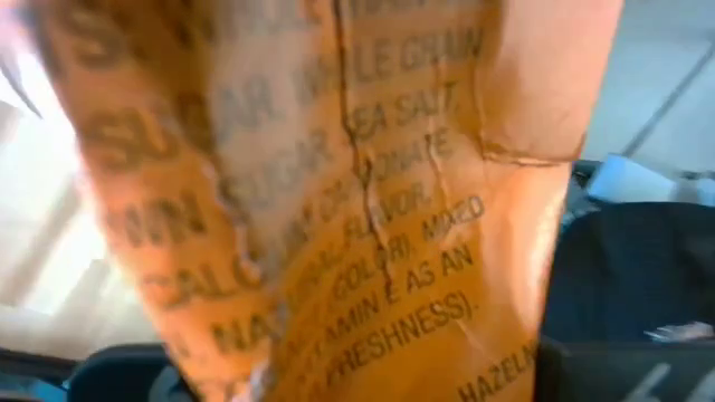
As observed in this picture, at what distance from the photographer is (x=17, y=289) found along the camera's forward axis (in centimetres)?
31.1

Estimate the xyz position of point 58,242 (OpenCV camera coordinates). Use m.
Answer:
(-0.261, 0.033, 0.310)

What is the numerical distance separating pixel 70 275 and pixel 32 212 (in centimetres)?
6.5

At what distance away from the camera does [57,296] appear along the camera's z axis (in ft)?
1.069

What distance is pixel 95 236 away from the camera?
319 millimetres

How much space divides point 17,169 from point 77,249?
3.12 inches

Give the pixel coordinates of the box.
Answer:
(334, 191)

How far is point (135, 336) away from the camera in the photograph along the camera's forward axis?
1.217ft

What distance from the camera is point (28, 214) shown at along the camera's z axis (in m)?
0.293

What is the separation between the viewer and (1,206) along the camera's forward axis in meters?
0.284

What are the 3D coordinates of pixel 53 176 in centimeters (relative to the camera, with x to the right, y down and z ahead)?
(-24.9, -2.2, 29.0)

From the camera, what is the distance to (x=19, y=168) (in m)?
0.279

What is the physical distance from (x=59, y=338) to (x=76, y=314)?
1.18 inches

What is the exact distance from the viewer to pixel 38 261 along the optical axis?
1.013 feet
